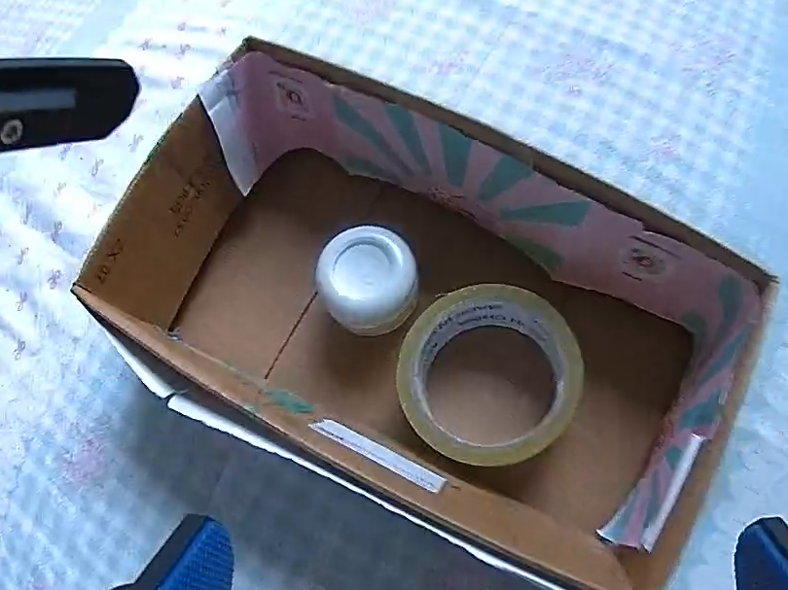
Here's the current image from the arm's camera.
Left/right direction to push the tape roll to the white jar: left.
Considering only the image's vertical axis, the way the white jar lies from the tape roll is up.
